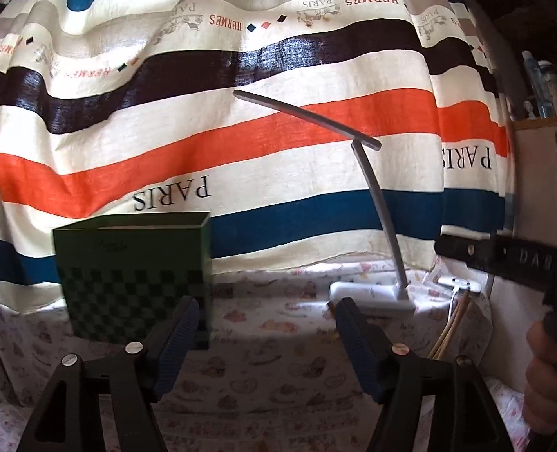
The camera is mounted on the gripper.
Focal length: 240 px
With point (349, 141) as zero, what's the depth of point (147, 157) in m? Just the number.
-0.063
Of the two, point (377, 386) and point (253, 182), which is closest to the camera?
point (377, 386)
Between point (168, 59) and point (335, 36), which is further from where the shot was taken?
point (335, 36)
